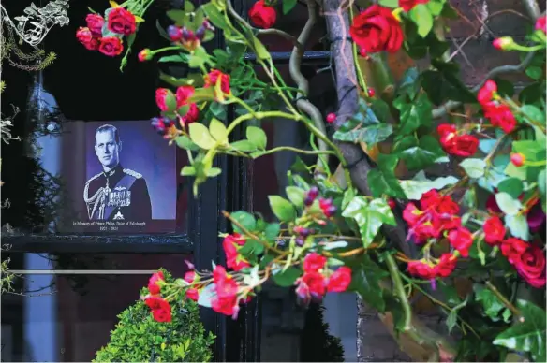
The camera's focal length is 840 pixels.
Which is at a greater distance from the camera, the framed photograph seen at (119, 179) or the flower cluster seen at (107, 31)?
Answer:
framed photograph
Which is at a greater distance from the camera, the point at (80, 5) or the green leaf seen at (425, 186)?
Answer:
point at (80, 5)
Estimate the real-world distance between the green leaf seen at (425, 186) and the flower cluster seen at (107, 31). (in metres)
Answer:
0.58
